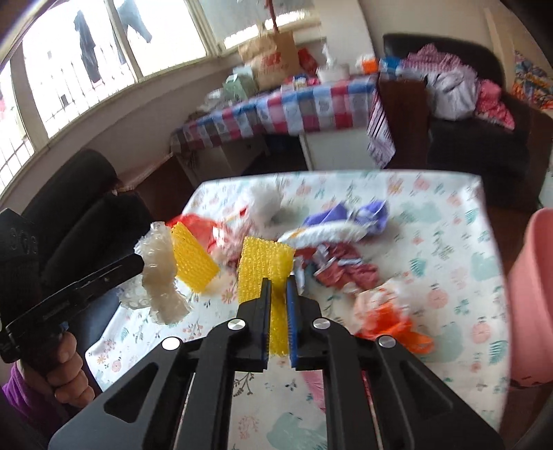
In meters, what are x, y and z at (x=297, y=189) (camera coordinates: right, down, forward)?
(0.031, -0.059, 0.327)

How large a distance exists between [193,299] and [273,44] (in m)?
1.324

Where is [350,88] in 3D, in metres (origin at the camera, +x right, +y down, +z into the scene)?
(0.289, -0.553, 0.675)

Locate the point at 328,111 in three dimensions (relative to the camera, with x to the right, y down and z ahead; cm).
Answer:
(21.4, -49.1, 78.8)

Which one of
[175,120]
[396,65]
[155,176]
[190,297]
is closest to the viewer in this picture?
[190,297]

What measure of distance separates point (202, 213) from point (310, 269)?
0.262 metres

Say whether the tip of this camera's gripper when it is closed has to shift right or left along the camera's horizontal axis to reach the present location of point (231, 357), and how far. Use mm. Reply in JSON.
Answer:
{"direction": "left", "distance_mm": 17}

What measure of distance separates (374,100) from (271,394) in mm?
900

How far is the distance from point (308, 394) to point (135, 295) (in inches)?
6.84

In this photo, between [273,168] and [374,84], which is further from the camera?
[273,168]

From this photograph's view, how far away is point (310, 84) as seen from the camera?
2.814ft

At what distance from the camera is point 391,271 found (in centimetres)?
19.0

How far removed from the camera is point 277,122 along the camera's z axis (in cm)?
91.3

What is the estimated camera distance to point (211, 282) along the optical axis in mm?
255

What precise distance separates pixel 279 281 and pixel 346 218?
13.9cm

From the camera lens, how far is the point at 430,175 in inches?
9.51

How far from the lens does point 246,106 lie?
932 mm

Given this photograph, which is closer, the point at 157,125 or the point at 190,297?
the point at 190,297

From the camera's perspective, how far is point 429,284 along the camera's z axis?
0.533 feet

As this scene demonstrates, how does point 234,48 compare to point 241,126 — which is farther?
point 234,48

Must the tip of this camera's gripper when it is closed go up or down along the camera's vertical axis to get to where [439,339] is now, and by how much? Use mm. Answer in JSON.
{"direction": "down", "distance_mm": 58}

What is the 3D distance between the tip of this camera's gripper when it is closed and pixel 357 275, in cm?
8.1

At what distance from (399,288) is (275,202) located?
0.635ft

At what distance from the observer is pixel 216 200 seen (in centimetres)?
39.1

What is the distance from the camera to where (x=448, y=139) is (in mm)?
566

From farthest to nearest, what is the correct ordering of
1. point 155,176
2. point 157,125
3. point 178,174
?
1. point 157,125
2. point 178,174
3. point 155,176

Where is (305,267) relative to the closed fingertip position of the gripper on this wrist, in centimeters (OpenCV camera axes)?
(2.5, 0.1, 6.9)
